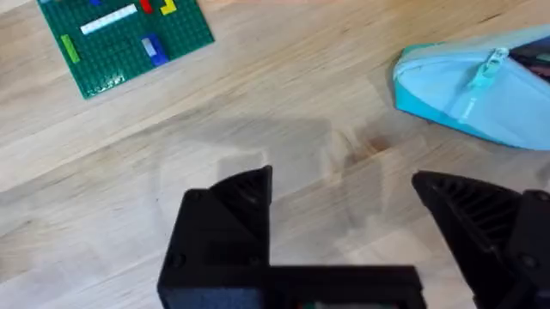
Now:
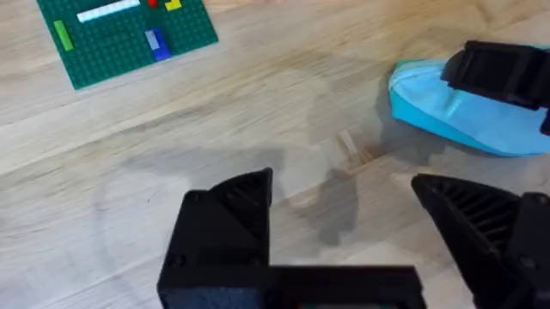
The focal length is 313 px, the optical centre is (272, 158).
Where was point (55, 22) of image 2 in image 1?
[62, 37]
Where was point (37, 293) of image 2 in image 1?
[68, 282]
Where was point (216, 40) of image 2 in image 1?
[213, 40]
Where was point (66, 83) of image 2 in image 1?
[77, 94]
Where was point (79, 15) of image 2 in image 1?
[82, 28]
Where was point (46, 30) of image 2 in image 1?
[55, 45]
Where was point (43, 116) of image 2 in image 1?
[60, 125]
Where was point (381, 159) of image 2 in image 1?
[385, 151]
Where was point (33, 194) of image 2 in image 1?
[58, 196]
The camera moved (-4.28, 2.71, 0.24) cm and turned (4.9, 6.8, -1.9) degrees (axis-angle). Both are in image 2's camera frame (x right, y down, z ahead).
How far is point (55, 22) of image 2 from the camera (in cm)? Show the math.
Match in image 1: (62, 37)
Lens distortion: small
Corrected for the turn = (62, 37) rotated by (-4.9, -6.8, 1.9) degrees = (15, 50)
Disparity in x = 15 - 55 = -40 px
Pixels from centre = 15 - 272 = -257 px
Depth = (focal length * move right - pixels from centre * move ahead) / disparity = (313 * (-4.28) - (-257) * 0.24) / (-40) = (-1339.64 - (-61.68)) / (-40) = -1277.96 / (-40) = 31.9 cm
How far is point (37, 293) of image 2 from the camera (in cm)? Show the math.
Match in image 1: (68, 282)
Lens distortion: small
Corrected for the turn = (68, 282) rotated by (-4.9, -6.8, 1.9) degrees = (-5, 319)
Disparity in x = -5 - 37 = -42 px
Pixels from centre = -5 - 272 = -277 px
Depth = (focal length * move right - pixels from centre * move ahead) / disparity = (313 * (-4.28) - (-277) * 0.24) / (-42) = (-1339.64 - (-66.48)) / (-42) = -1273.16 / (-42) = 30.3 cm
